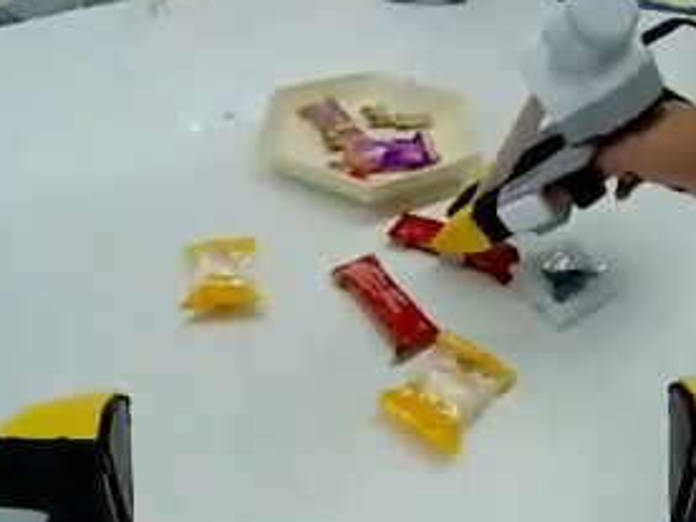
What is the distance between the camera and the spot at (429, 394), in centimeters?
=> approx. 28.1 cm
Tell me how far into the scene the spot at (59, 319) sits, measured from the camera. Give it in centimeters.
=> approx. 32.8 cm
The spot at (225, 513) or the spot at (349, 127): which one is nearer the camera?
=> the spot at (225, 513)
